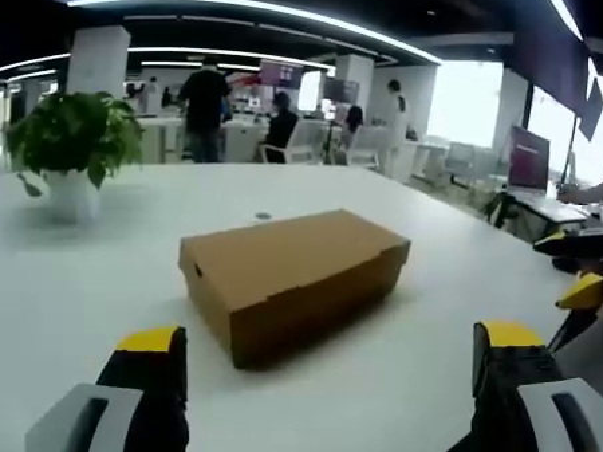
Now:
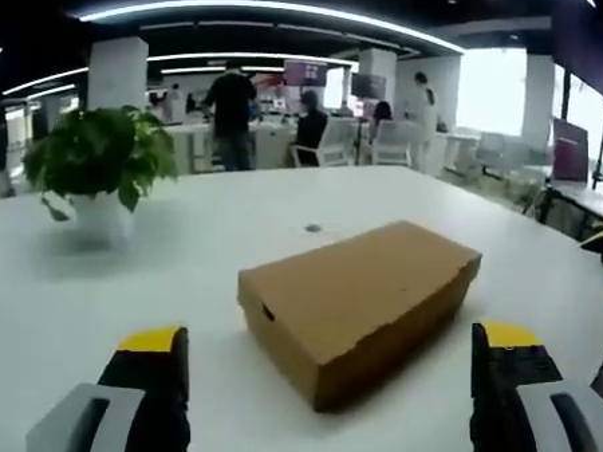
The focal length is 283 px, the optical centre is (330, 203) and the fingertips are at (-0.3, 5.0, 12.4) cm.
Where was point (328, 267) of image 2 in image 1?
[260, 240]
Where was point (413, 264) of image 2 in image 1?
[339, 244]
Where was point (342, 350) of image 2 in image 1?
[252, 302]
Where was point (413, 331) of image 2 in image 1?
[335, 302]
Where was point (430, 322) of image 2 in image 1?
[356, 297]
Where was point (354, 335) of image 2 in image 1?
[268, 293]
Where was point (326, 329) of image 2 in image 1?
[245, 287]
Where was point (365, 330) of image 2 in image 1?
[278, 290]
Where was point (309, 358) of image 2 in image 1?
[224, 308]
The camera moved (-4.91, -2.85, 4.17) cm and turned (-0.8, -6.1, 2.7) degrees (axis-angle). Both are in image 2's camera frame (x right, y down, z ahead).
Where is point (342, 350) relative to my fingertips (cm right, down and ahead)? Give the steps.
Same point in image 1: (252, 302)
Lens distortion: too large to triangulate
Depth by eye ≈ 21.0 cm
Right of the camera ≈ 0.9 cm
Down from the camera ≈ 12.1 cm
From the fingertips = (right, down, depth) - fingertips = (0.9, 12.1, 21.0) - (-0.3, 5.0, 12.4) = (1.2, 7.1, 8.6) cm
Between the fingers? no
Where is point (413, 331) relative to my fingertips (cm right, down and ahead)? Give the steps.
Same point in image 1: (335, 302)
Lens distortion: too large to triangulate
Depth by eye ≈ 29.2 cm
Right of the camera ≈ 9.5 cm
Down from the camera ≈ 14.8 cm
From the fingertips = (right, down, depth) - fingertips = (9.5, 14.8, 29.2) - (-0.3, 5.0, 12.4) = (9.8, 9.8, 16.8) cm
Between the fingers? no
